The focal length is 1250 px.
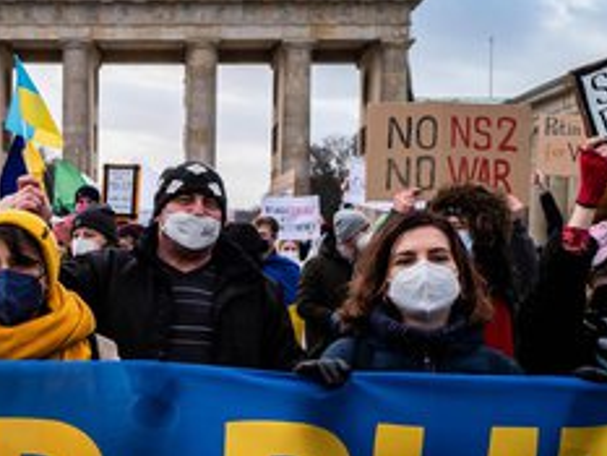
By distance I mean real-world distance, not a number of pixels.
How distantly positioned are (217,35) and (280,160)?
20.5ft

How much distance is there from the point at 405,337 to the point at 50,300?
3.40 feet

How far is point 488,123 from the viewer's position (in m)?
8.11

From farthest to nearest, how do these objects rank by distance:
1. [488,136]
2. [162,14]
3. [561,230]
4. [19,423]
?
[162,14], [488,136], [561,230], [19,423]

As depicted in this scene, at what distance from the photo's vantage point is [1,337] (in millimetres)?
3464

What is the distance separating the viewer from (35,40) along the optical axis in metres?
56.1

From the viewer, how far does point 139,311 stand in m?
4.48

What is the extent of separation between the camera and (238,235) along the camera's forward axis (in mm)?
4778

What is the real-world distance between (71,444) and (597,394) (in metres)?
1.33

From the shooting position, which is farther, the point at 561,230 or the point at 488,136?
the point at 488,136

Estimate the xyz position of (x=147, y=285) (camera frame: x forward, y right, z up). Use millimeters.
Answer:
(4556, -572, -208)

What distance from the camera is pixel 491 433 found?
3201 millimetres

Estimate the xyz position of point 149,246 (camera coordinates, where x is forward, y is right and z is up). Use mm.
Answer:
(4683, -578, -66)

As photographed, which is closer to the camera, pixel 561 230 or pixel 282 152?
pixel 561 230

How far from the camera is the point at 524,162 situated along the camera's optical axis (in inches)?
324

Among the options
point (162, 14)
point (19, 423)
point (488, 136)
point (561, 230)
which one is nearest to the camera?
point (19, 423)

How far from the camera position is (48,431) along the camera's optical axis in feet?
9.96

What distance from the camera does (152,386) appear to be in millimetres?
3099

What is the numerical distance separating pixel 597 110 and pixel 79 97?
50.8m

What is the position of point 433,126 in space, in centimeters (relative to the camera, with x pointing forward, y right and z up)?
(815, 80, 63)

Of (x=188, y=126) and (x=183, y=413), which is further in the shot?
(x=188, y=126)

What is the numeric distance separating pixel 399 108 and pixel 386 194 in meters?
0.57

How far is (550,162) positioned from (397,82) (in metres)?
47.8
